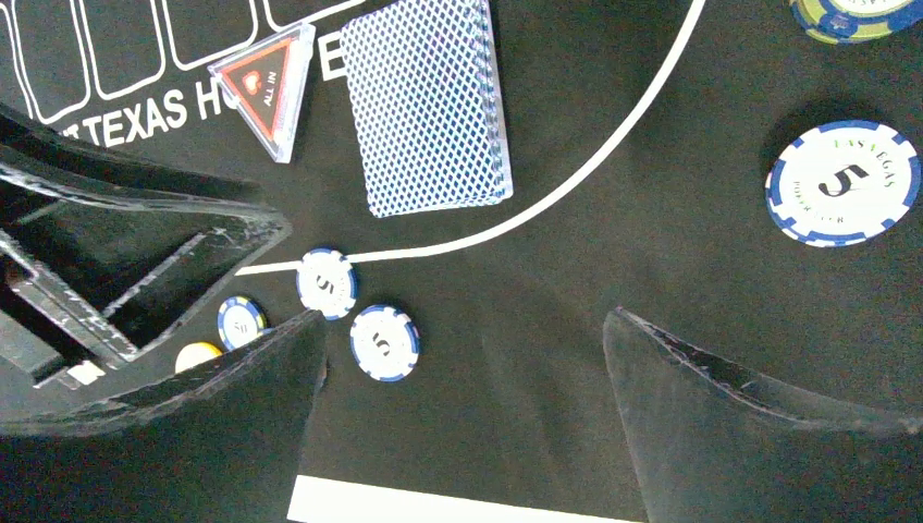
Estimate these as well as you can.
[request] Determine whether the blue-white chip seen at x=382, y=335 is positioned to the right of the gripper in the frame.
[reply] No.
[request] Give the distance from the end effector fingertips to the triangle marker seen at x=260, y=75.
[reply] 18.6 centimeters.
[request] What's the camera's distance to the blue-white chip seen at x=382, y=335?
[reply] 24.2 centimeters.
